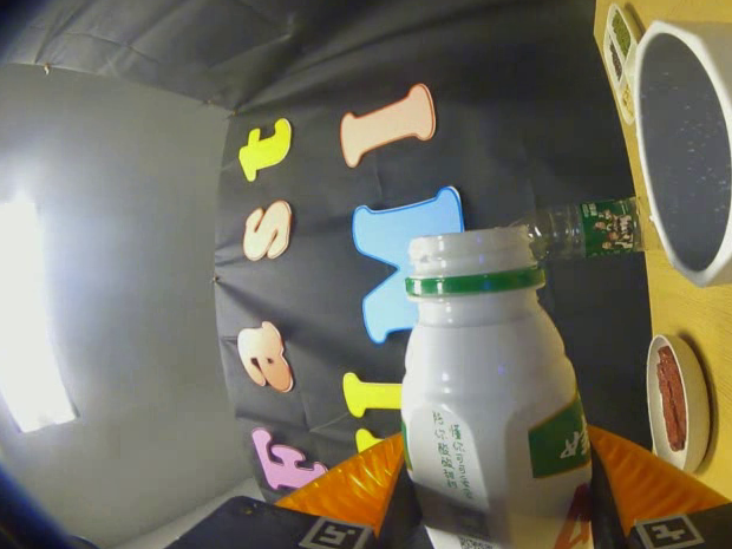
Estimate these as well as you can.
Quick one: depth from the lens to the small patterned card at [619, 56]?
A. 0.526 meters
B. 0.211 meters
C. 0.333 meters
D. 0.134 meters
C.
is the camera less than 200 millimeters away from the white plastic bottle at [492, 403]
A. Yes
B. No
A.
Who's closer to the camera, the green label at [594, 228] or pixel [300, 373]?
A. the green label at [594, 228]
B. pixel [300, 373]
A.
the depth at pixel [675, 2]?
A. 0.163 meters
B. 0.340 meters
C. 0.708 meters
A.
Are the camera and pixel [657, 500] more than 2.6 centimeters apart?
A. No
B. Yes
B.
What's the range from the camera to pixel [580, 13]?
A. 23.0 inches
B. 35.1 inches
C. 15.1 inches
A.
